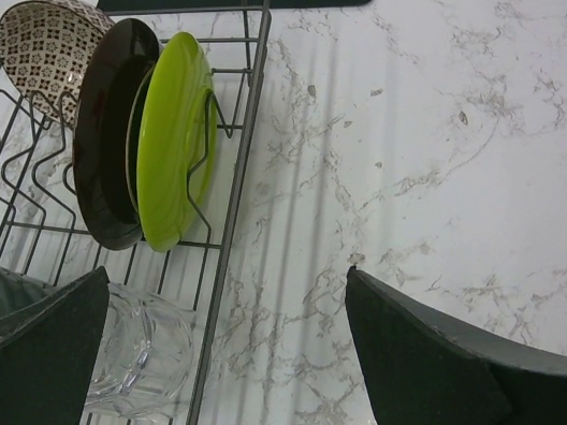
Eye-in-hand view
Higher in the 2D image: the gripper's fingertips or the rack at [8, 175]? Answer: In the 2D image, the rack at [8, 175] appears higher than the gripper's fingertips.
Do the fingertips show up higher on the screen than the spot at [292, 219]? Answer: Nope.
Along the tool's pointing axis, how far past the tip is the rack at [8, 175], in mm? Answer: About 229 mm.
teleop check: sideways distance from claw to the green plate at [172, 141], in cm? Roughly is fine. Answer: For the green plate at [172, 141]: 3 cm left.
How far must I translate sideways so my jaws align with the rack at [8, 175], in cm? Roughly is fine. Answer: For the rack at [8, 175]: 22 cm left.
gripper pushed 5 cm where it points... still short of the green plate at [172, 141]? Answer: Yep.
